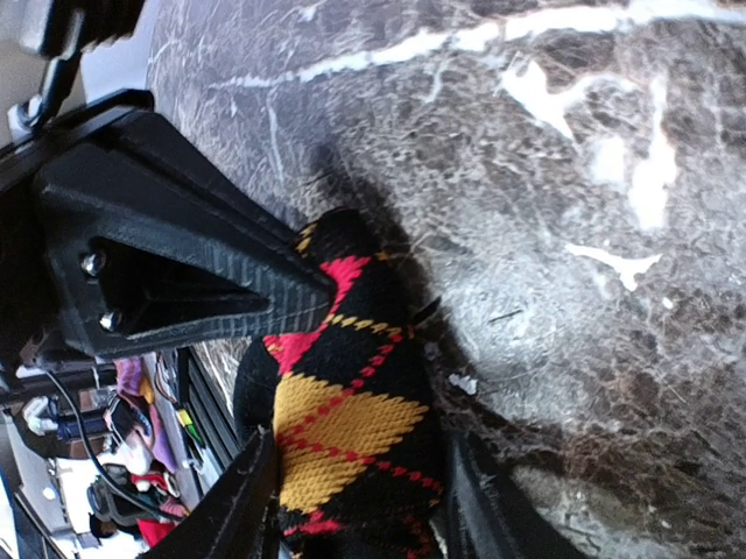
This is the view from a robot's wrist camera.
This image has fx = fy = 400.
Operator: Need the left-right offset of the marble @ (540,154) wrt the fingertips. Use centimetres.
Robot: Right: 3.4 centimetres.
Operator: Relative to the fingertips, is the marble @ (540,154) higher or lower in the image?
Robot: Higher.
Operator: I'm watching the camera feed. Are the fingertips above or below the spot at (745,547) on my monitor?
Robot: Above.
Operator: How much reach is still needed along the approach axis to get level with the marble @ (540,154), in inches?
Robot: ~0.5 inches.
